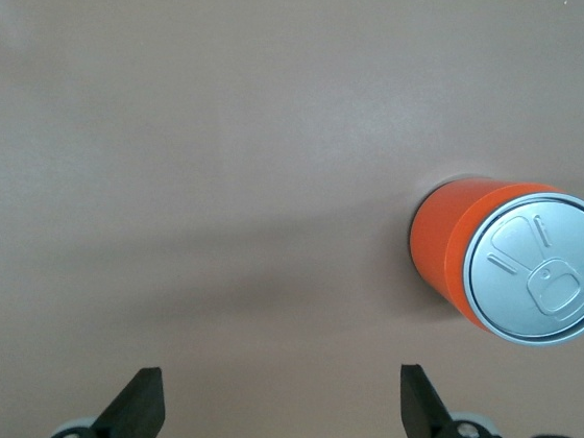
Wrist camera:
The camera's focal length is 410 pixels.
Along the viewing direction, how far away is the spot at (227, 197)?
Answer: 62.5 cm
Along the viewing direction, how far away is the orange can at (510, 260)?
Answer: 40.9 cm
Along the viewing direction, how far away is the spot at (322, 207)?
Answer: 61.8 cm
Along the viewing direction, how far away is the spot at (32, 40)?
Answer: 60.8 cm
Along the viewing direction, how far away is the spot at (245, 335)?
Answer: 65.4 cm
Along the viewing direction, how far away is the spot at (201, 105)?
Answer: 60.7 cm
